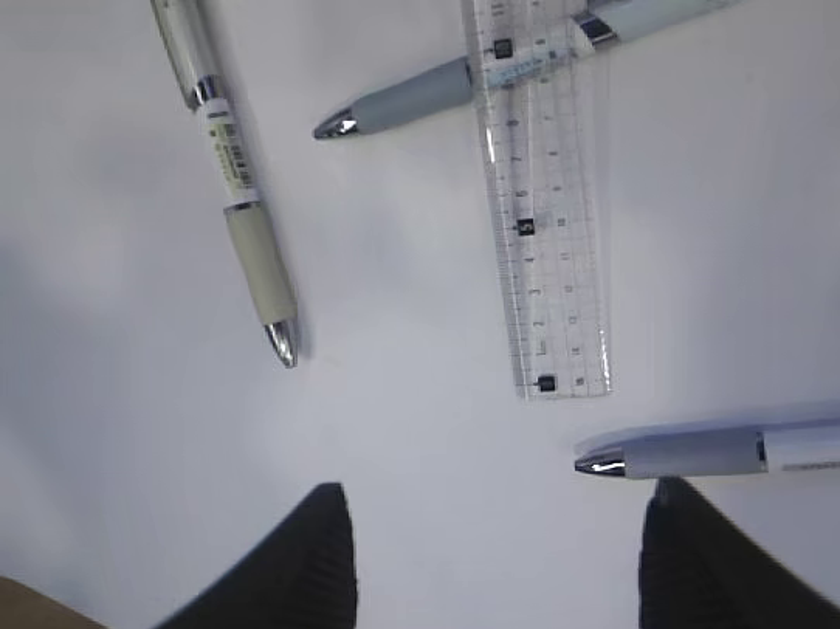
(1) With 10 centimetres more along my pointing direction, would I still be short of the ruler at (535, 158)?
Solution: Yes.
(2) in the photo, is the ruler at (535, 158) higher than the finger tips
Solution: Yes.
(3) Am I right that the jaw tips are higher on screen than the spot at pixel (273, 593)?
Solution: Yes.
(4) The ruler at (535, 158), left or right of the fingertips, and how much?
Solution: 0.015 metres right, approximately.
